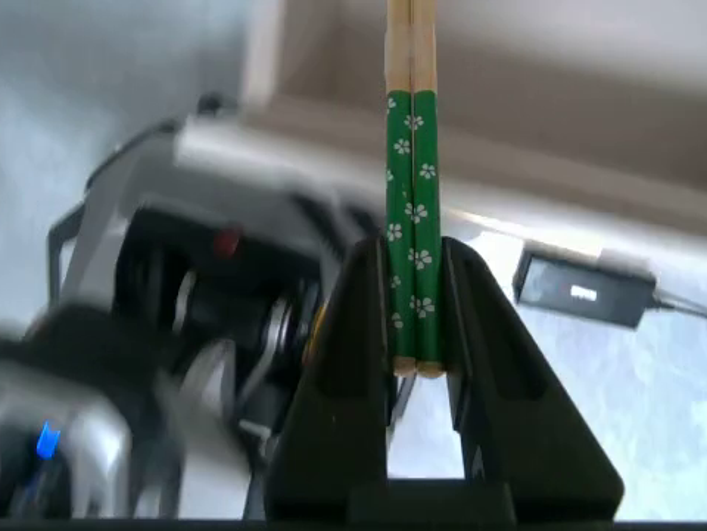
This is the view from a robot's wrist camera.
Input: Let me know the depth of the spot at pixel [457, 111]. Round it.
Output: ~39 centimeters
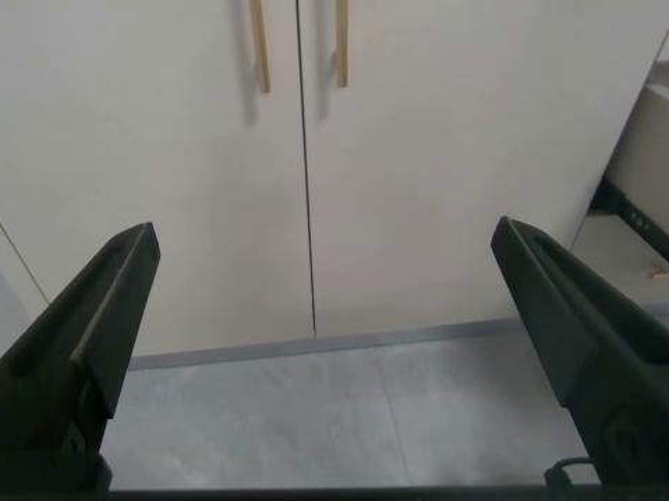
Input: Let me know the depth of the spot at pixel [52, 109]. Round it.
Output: ~44 centimeters
